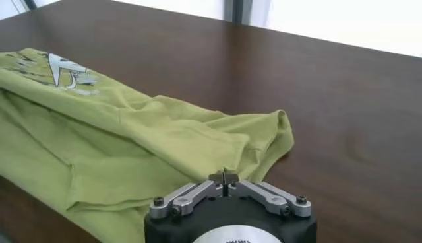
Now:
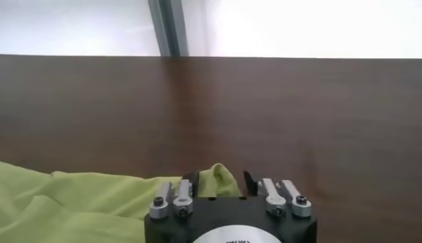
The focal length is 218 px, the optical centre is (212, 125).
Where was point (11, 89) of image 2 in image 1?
[113, 22]
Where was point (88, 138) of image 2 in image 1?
[182, 73]
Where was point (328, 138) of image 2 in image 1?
[390, 116]
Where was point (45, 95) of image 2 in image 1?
[142, 32]
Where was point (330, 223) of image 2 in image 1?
[375, 173]
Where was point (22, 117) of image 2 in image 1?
[127, 47]
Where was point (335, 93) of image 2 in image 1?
[407, 79]
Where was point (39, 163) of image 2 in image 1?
[148, 84]
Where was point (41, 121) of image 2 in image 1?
[142, 53]
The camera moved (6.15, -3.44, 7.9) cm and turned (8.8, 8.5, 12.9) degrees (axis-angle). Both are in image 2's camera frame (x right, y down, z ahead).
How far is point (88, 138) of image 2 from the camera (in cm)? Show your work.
Same point in image 1: (182, 73)
Lens distortion: small
With the camera's turn undone = (182, 73) rotated by (-8.8, -8.5, -12.9) degrees = (142, 118)
Shift in x = 142 − 88 = 54 px
Pixels from centre = 142 − 212 = -70 px
Depth = (focal length × move right − pixels from centre × move ahead) / shift = (218 × 6.15 − (-70) × 7.9) / 54 = (1340.7 − (-553)) / 54 = 1893.7 / 54 = 35.1 cm
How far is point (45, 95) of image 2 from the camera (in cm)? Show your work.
Same point in image 1: (142, 32)
Lens distortion: small
With the camera's turn undone = (142, 32) rotated by (-8.8, -8.5, -12.9) degrees = (93, 86)
Shift in x = 93 − 45 = 48 px
Pixels from centre = 93 − 212 = -119 px
Depth = (focal length × move right − pixels from centre × move ahead) / shift = (218 × 6.15 − (-119) × 7.9) / 48 = (1340.7 − (-940.1)) / 48 = 2280.8 / 48 = 47.5 cm
